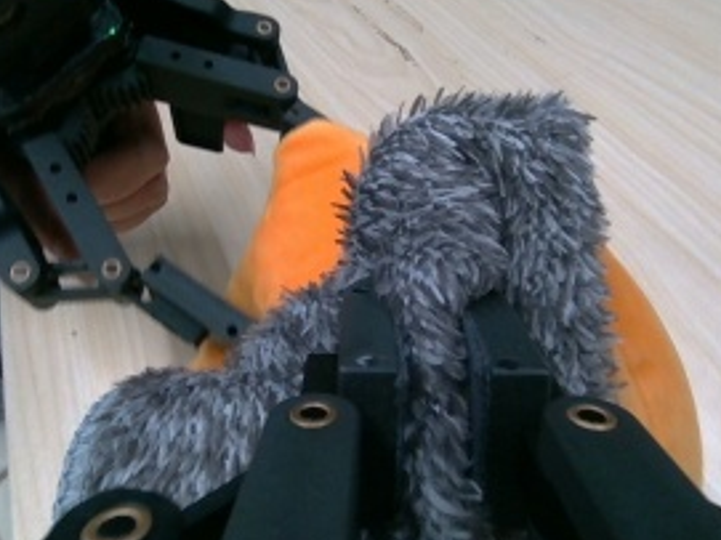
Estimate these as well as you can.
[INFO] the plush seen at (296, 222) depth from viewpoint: 138 millimetres.
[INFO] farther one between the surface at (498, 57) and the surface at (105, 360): The surface at (498, 57).
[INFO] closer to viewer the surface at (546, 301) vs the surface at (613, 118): The surface at (546, 301).
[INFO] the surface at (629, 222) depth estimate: 266 millimetres.
